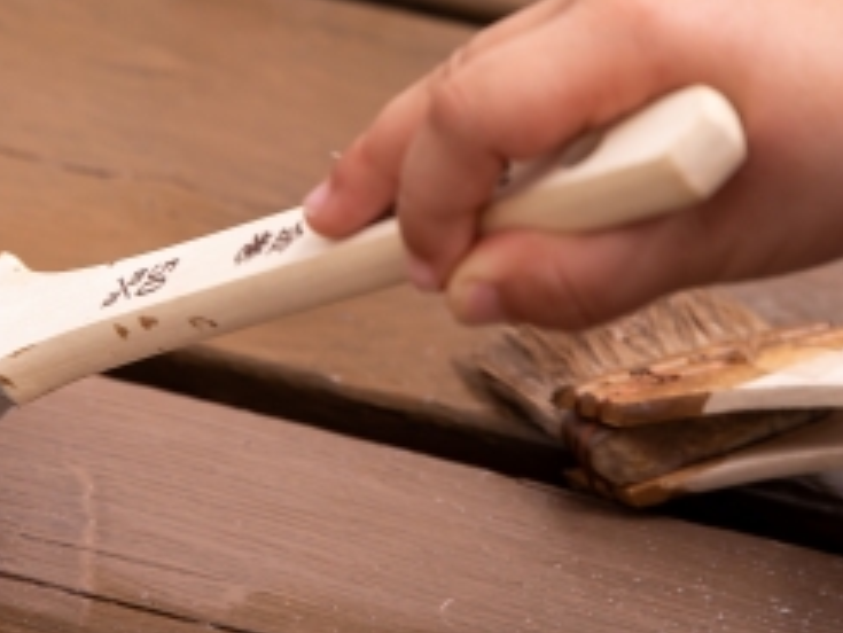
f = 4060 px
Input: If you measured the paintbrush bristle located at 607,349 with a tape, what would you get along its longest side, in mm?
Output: 55 mm
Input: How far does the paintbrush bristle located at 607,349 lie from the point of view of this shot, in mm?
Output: 826 mm
